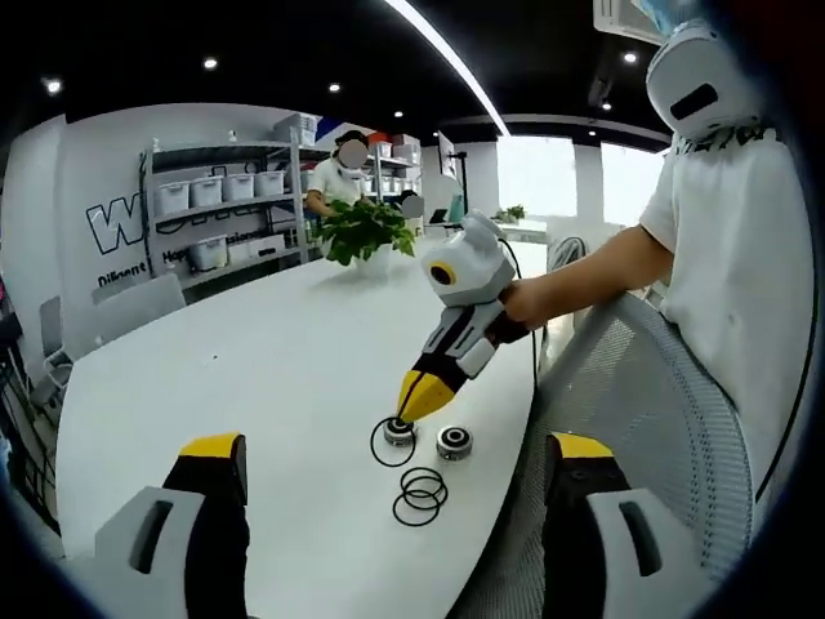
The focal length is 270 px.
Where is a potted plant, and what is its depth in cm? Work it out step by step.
Position in the image: (366, 231)
Endpoints: (321, 238), (413, 238)
Apparent size = 413 − 321 = 92 px
Actual size ≈ 32.6 cm
Depth = focal length × actual size / apparent size = 270 × 32.6 / 92 = 95.7 cm
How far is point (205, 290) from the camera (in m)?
2.177
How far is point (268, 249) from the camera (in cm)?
246.6
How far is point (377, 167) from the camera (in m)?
3.525
